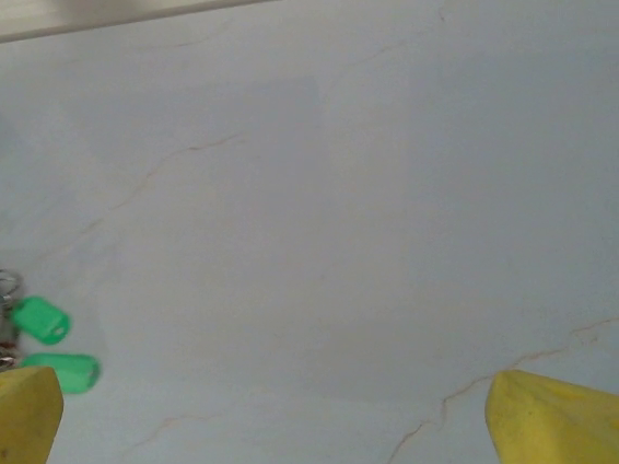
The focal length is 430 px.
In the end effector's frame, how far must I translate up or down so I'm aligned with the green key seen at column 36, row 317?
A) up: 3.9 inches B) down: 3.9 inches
B
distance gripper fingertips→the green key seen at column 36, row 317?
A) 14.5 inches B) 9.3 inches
B
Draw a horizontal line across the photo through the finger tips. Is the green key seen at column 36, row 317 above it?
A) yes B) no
A
